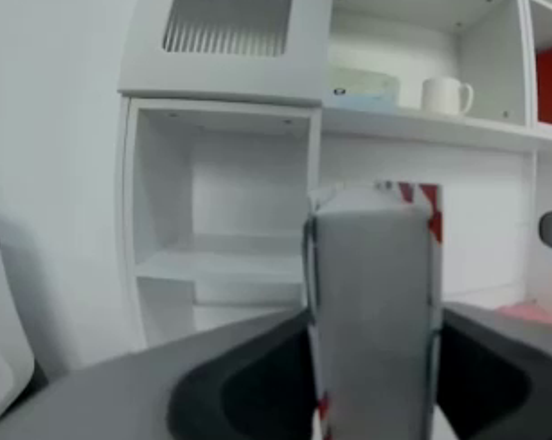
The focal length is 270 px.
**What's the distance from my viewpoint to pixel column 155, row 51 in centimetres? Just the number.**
38.1

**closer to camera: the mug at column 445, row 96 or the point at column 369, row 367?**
point at column 369, row 367

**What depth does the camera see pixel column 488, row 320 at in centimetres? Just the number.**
7.1

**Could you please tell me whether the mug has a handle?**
Yes, the mug has a handle.

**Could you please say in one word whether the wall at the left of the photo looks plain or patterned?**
Plain

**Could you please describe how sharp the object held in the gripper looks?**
The object held in the gripper looks blurry.

